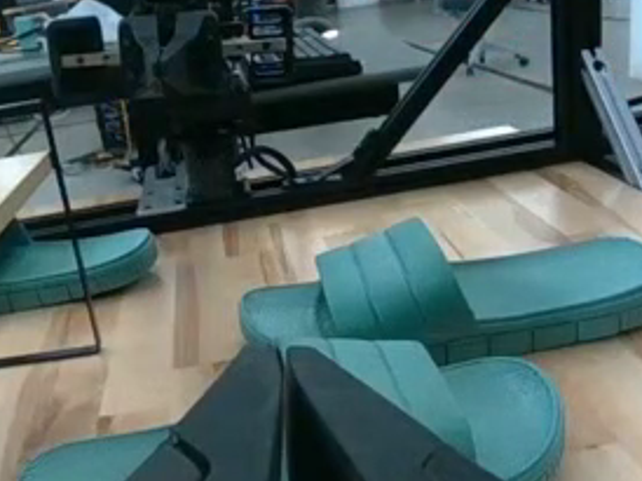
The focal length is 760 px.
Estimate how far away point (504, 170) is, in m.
0.900
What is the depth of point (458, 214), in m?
0.793
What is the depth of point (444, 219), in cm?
78.6
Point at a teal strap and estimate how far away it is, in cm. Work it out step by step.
Location: (394, 296)
Edges: (330, 317), (450, 270)
Span in the image = sqrt((450 - 330)^2 + (317 - 270)^2) = 129 px
True span ≈ 8.6 cm
Distance = focal length * true span / span in the image = 760 * 8.6 / 129 = 50.7 cm
